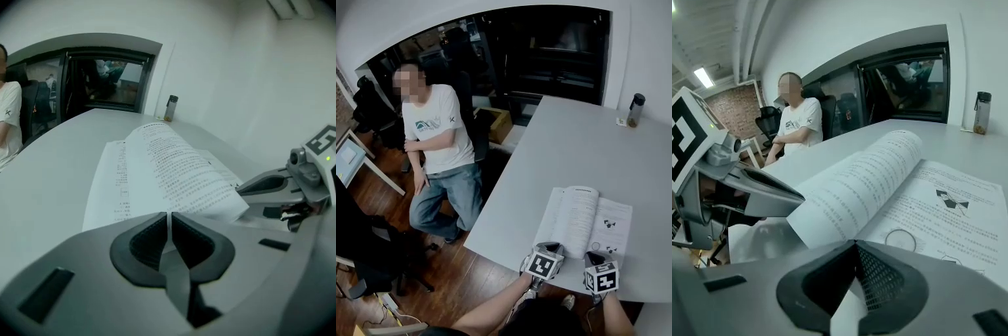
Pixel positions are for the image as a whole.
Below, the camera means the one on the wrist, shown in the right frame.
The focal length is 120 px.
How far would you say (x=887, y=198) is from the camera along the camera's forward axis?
16.3cm

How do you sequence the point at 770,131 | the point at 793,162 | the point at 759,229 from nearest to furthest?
the point at 759,229, the point at 793,162, the point at 770,131

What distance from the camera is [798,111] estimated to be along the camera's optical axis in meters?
0.96

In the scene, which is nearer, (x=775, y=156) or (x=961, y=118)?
(x=961, y=118)

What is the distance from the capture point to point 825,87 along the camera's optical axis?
1.69 meters

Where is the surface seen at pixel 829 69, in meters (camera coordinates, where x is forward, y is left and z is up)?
(1.279, 0.151, 1.153)

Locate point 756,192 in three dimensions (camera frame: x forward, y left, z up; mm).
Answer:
(116, 85, -23)

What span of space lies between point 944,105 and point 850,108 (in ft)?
3.50

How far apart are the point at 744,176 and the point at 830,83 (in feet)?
6.08

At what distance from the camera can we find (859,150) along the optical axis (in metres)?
0.38

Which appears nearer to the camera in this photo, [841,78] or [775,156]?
[775,156]

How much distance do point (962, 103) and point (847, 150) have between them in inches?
27.73

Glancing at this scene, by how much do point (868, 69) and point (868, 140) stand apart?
1.09 m

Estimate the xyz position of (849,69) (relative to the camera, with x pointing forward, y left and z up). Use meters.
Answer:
(1.247, -0.084, 1.125)

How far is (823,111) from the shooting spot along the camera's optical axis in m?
1.06

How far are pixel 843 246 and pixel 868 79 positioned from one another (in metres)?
1.54

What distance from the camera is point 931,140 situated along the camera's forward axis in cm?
35.8

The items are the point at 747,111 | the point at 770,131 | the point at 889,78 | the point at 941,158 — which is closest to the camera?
the point at 941,158

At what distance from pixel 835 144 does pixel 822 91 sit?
79.0 centimetres

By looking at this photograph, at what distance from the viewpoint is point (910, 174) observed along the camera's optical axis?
20.7 centimetres

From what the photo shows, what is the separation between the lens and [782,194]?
0.14m

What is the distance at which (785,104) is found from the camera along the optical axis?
277.2 cm

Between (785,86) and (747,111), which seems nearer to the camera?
(785,86)
